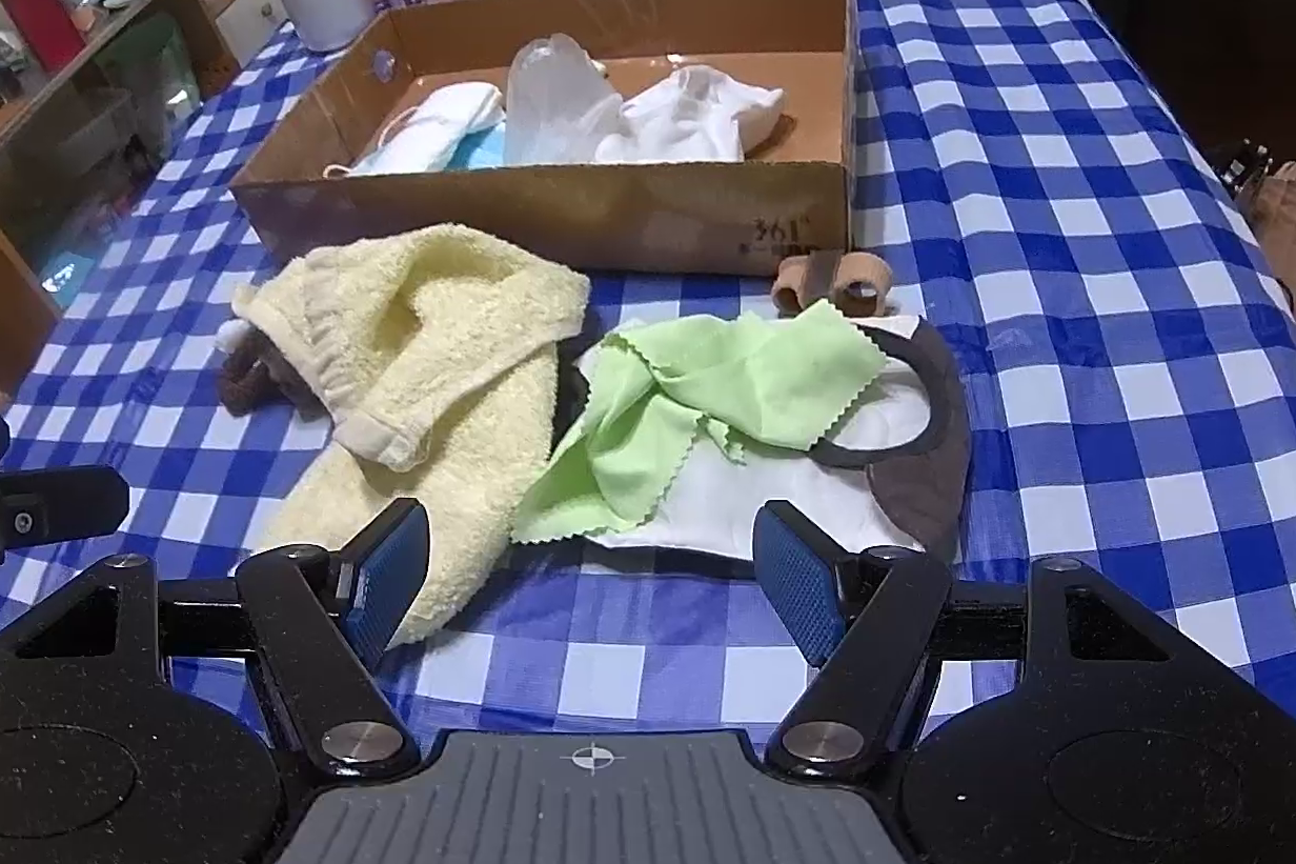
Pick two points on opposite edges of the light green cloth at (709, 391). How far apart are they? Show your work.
Real span ≈ 12.4 cm
Edges: (550, 463), (854, 326)
Apparent span = √((854 − 550)² + (463 − 326)²) = 333 px
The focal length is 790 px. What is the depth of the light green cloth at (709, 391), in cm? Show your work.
Distance from the camera = focal length × real span / apparent span = 790 × 12.4 / 333 = 29.4 cm
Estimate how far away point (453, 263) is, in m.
0.34
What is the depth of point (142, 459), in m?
0.38
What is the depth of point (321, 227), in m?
0.42
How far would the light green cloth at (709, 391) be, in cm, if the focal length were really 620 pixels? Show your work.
Distance from the camera = focal length × real span / apparent span = 620 × 12.4 / 333 = 23.1 cm
